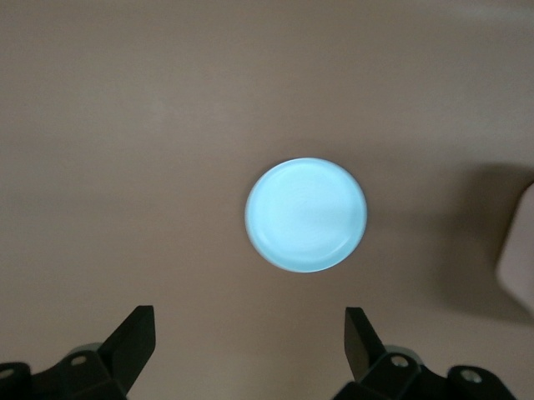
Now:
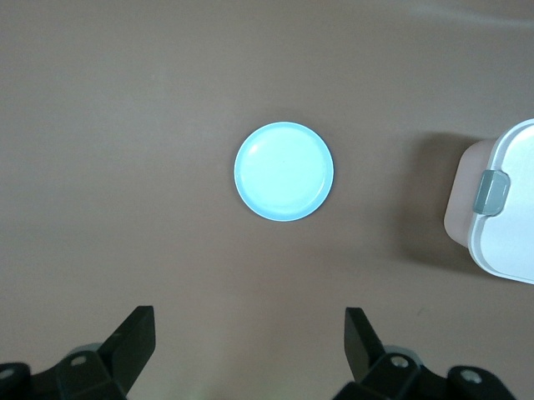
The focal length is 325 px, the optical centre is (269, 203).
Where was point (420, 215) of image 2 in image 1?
[467, 260]
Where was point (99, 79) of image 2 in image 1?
[83, 109]
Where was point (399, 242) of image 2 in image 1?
[441, 291]
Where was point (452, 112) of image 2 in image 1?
[514, 137]
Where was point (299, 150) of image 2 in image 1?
[323, 188]
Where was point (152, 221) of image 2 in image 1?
[154, 269]
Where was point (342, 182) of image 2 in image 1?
[375, 223]
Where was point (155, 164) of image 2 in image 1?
[154, 207]
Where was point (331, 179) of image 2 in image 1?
[362, 223]
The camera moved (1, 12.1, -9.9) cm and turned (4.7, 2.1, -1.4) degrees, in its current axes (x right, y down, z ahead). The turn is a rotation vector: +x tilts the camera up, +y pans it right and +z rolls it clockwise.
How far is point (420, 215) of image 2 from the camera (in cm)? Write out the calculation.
Match in image 1: (467, 260)
Lens distortion: small
Without the rotation = (467, 260) rotated by (-4.7, -2.1, 1.4) degrees = (453, 291)
Shift in y = 291 - 215 = 76 px
Pixels from centre = 291 - 203 = 88 px
Depth = (focal length * move down - pixels from centre * move ahead) / shift = (325 * 12.1 - 88 * (-9.9)) / 76 = (3932.5 - (-871.2)) / 76 = 4803.7 / 76 = 63.2 cm
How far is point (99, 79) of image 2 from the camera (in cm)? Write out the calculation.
Match in image 1: (83, 109)
Lens distortion: small
Without the rotation = (83, 109) rotated by (-4.7, -2.1, 1.4) degrees = (73, 131)
Shift in y = 131 - 79 = 52 px
Pixels from centre = 131 - 203 = -72 px
Depth = (focal length * move down - pixels from centre * move ahead) / shift = (325 * 12.1 - (-72) * (-9.9)) / 52 = (3932.5 - 712.8) / 52 = 3219.7 / 52 = 61.9 cm
